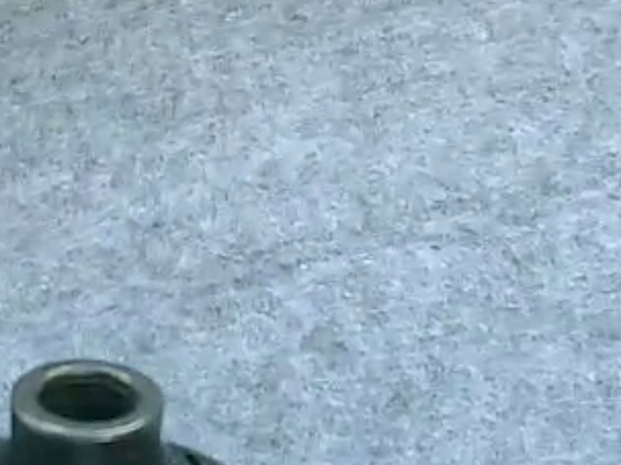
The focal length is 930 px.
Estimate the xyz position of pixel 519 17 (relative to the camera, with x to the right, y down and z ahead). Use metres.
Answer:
(0.057, -0.060, 0.277)

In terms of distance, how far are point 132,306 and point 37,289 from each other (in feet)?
0.080

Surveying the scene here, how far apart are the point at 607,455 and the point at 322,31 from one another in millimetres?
136

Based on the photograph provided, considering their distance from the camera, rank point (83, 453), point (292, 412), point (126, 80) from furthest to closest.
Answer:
point (126, 80), point (292, 412), point (83, 453)

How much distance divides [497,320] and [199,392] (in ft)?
0.232

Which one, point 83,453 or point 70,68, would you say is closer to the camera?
point 83,453

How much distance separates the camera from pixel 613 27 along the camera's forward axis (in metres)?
0.276

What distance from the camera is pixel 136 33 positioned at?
0.883ft

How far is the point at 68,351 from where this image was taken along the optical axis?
0.701 ft

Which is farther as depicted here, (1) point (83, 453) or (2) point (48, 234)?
(2) point (48, 234)

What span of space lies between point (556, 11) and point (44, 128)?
0.480 feet

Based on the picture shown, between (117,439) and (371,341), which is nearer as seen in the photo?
(117,439)

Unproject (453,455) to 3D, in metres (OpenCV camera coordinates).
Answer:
(0.031, 0.048, 0.206)

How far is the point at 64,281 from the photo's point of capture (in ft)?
0.734

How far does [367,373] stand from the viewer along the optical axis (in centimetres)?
21.5

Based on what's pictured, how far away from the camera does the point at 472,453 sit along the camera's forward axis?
20.6cm

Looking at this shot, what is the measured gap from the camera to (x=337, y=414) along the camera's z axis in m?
0.209

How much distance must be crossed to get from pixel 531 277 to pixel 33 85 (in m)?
0.142

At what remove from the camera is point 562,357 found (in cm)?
22.0

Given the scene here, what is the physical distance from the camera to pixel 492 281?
0.230 m

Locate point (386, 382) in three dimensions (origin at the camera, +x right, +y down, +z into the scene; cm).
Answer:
(1.7, 3.4, 21.4)

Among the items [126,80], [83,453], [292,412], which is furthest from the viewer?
[126,80]

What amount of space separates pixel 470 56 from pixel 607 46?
36 millimetres
